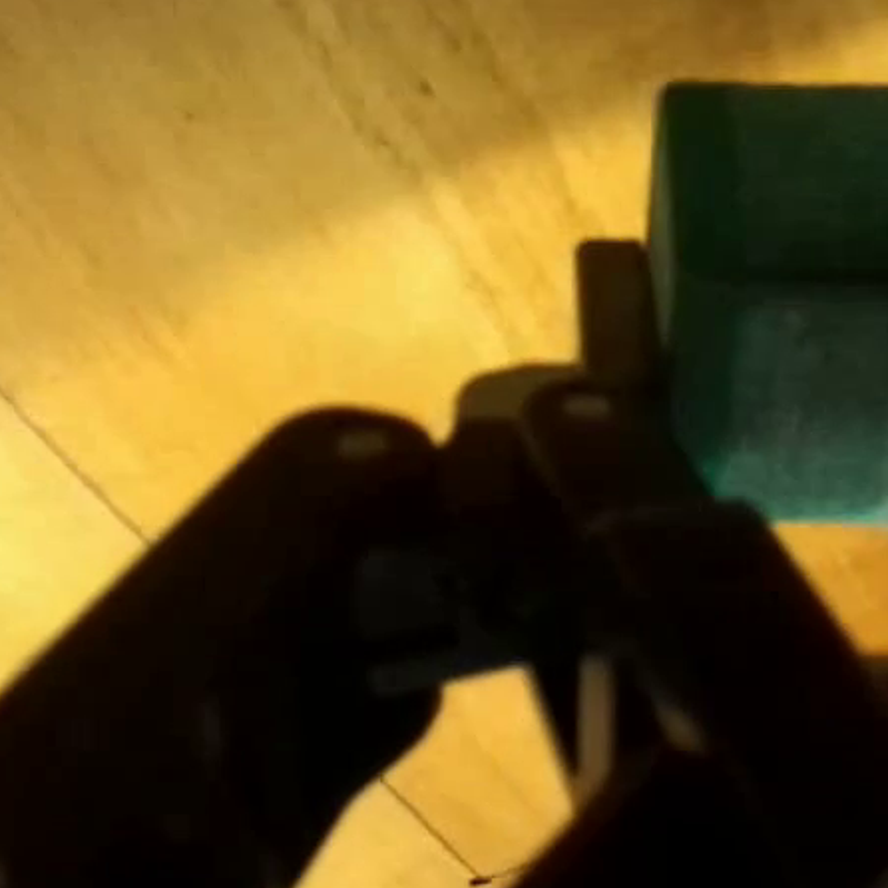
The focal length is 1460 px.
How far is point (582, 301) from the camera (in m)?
0.150
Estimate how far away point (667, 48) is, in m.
0.248
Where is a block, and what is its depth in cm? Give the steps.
Location: (867, 198)
Endpoints: (864, 524), (870, 86)
Apparent size = sqrt((870 - 864)^2 + (524 - 86)^2) = 438 px
True size: about 4.5 cm
Distance = focal length * true size / apparent size = 1460 * 4.5 / 438 = 15.0 cm
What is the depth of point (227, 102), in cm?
24.1
